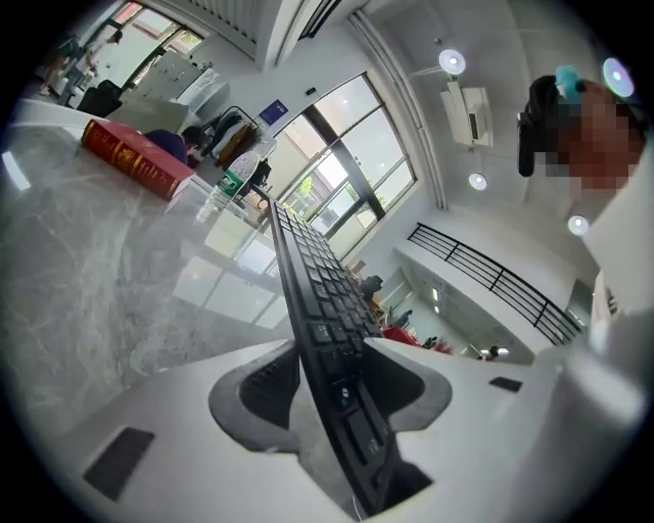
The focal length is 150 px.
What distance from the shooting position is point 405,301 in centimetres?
682.0

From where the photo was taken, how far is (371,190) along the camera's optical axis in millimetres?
3859

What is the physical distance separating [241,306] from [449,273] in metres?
4.801

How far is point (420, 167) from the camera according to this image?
3.807 metres

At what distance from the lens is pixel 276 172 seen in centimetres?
281.2

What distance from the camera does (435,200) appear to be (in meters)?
4.784

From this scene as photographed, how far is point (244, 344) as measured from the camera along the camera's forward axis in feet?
0.449

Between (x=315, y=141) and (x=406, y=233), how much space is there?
396.2 centimetres

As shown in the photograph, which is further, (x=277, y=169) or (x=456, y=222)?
(x=456, y=222)

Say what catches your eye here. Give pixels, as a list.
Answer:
- keyboard [322,306]

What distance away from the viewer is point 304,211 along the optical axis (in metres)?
3.500

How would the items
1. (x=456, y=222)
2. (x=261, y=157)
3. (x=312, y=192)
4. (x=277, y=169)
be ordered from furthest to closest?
1. (x=456, y=222)
2. (x=312, y=192)
3. (x=277, y=169)
4. (x=261, y=157)

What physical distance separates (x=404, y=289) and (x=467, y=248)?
348.4 centimetres

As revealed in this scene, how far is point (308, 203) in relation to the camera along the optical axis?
11.331 feet

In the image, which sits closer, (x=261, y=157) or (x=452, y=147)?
(x=261, y=157)

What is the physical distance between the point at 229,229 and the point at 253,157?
0.685ft

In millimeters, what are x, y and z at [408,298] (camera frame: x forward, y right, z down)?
(6812, 3821, 1766)

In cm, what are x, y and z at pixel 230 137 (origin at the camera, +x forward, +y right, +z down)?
(162.5, -140.2, -179.0)
